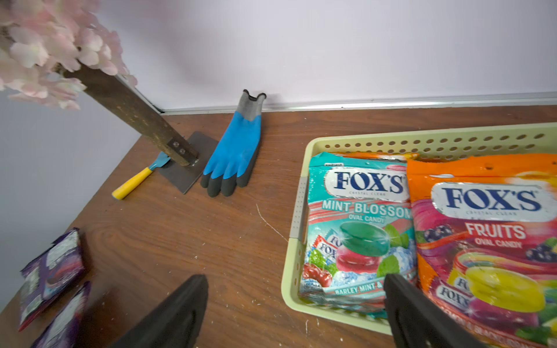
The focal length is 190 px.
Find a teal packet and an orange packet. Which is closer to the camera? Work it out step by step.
Teal packet: at (358, 228), depth ~ 21.5 cm
Orange packet: at (488, 228), depth ~ 18.2 cm
Compare the depths: 18.2 < 21.5
Closer to the camera: orange packet
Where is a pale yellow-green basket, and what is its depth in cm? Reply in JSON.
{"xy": [290, 265], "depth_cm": 22.2}
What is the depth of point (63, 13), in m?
0.24
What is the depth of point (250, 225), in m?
0.36
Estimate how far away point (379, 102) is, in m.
0.41
